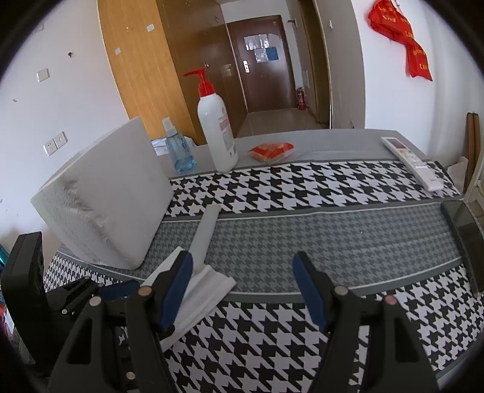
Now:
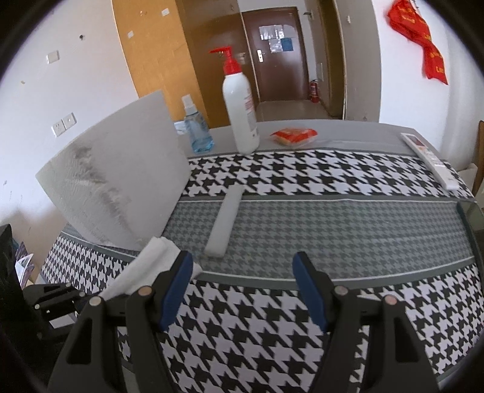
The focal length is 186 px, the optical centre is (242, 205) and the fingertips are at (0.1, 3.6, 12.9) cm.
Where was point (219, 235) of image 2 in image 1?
[196, 253]
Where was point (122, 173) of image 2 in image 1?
[107, 201]
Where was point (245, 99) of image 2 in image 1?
[220, 120]
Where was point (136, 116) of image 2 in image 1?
[117, 145]
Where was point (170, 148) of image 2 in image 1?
[150, 172]
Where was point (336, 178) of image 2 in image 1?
[310, 191]
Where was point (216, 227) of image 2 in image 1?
[194, 246]
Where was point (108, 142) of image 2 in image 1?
[93, 174]
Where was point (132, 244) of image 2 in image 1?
[120, 263]
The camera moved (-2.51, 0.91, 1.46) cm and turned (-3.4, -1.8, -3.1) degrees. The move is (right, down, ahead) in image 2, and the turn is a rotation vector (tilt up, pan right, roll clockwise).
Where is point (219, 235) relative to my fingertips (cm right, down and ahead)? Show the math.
Match in image 1: (196, 253)
Lens distortion: too large to triangulate
Estimated depth ≈ 19.7 cm
Right of the camera = (x - centre x) · depth / focal length = (219 - 242) · 19.7 / 186 = -2.4 cm
Down from the camera = (y - centre y) · depth / focal length = (235 - 205) · 19.7 / 186 = 3.2 cm
From the fingertips = (right, down, depth) - fingertips = (-2.4, 3.2, 19.7) - (0.1, 3.6, 12.9) = (-2.5, -0.4, 6.8) cm
If I closed now, would that point be between the fingertips? no
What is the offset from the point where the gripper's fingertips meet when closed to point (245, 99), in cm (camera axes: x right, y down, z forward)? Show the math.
Match in image 1: (220, 120)
Lens distortion: too large to triangulate
Estimated depth ≈ 26.4 cm
Right of the camera ≈ 0.6 cm
Down from the camera ≈ -17.0 cm
From the fingertips = (right, down, depth) - fingertips = (0.6, -17.0, 26.4) - (0.1, 3.6, 12.9) = (0.5, -20.6, 13.5) cm
If I closed now, would that point be between the fingertips? no
